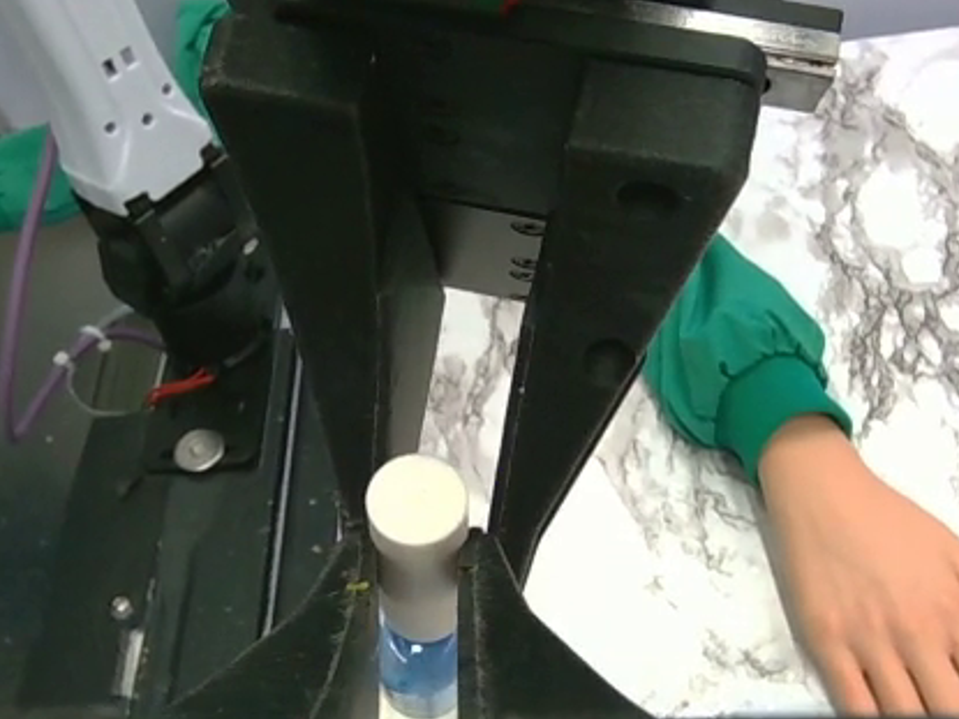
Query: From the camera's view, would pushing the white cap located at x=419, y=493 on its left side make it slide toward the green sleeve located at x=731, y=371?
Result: Yes.
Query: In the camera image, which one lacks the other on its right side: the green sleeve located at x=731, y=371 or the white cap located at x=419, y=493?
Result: The green sleeve.
